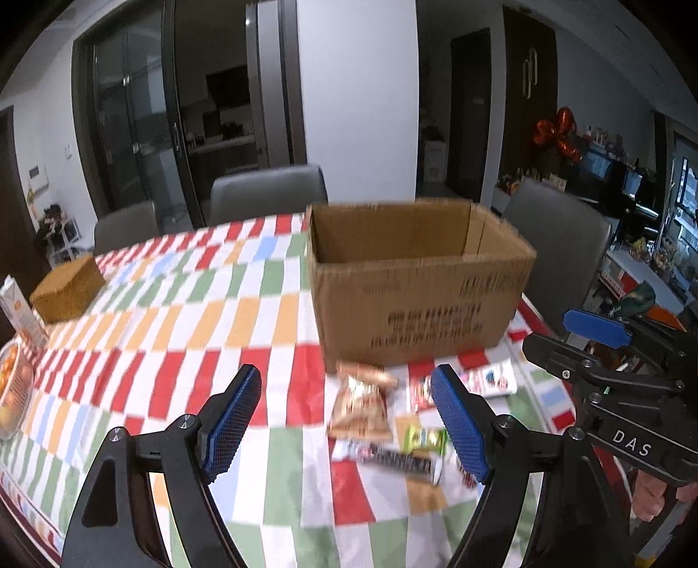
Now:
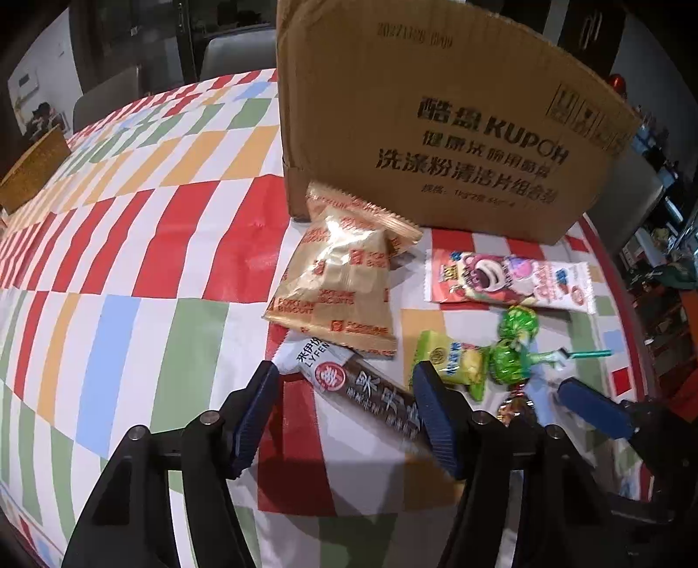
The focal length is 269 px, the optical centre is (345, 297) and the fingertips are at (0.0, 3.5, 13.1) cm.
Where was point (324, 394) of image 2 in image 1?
[362, 463]
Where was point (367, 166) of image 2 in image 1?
[366, 347]
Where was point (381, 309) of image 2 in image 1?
[382, 421]
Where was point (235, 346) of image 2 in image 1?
[311, 449]
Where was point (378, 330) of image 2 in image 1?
[382, 431]
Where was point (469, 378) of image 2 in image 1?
[433, 445]
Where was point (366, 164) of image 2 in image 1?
[365, 346]
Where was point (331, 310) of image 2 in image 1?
[358, 426]
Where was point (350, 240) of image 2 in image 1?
[361, 393]
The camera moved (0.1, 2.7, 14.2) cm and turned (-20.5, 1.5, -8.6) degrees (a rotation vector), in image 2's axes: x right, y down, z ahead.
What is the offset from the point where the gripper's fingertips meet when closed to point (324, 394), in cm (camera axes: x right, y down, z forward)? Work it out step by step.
Match in image 1: (362, 463)
Lens distortion: too large to triangulate
Depth by eye ≈ 12.4 cm
Right of the camera ≈ -1.0 cm
Down from the camera ≈ 4.7 cm
Offset = (right, down, depth) − fingertips = (-1.0, 4.7, 12.4) − (0.0, 3.5, 13.1) = (-1.0, 1.2, -0.7) cm
Between the fingers? maybe
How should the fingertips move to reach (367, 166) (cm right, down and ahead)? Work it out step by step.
Match in image 1: (366, 347)
Lens distortion: too large to triangulate
Depth by eye ≈ 13.5 cm
Right of the camera ≈ 1.2 cm
Down from the camera ≈ -7.2 cm
Offset = (right, down, depth) − fingertips = (1.2, -7.2, 13.5) − (0.0, 3.5, 13.1) = (1.2, -10.7, 0.4) cm
Between the fingers? no
